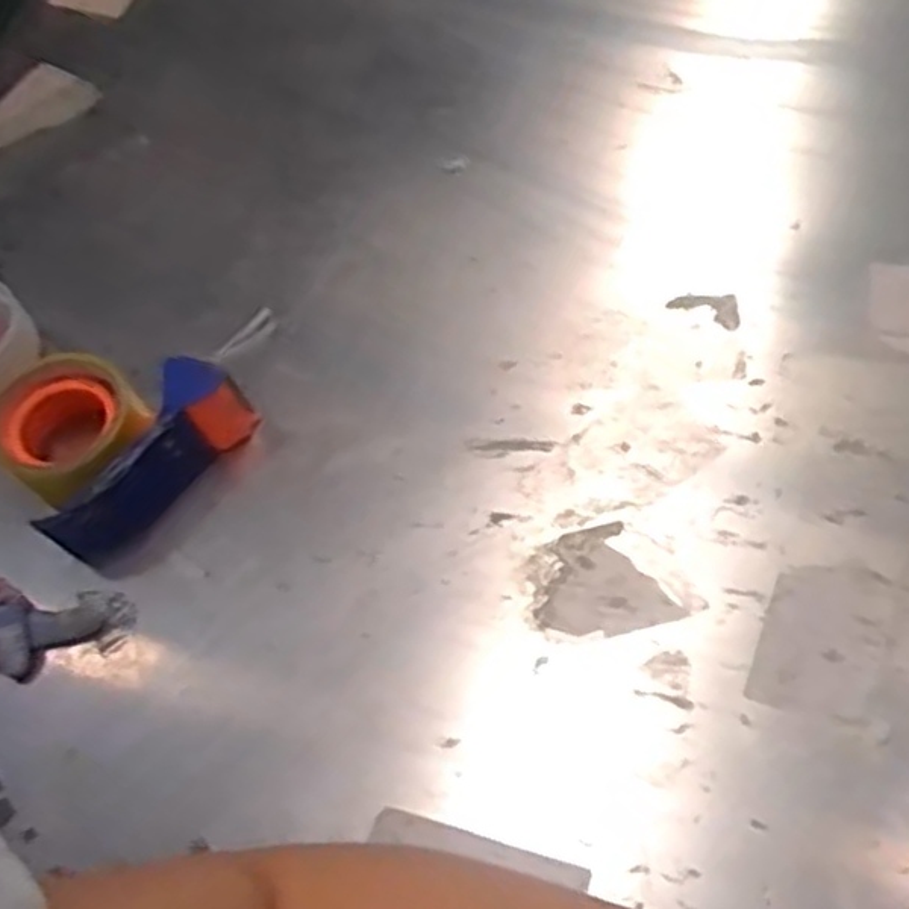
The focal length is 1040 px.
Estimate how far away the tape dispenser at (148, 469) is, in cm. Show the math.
Edge pixels: (228, 374), (77, 559)
True size ≈ 14.7 cm
Size in the image = √((228 - 77)² + (559 - 374)²) = 239 px
Depth = focal length · true size / size in the image = 1040 · 14.7 / 239 = 64.0 cm
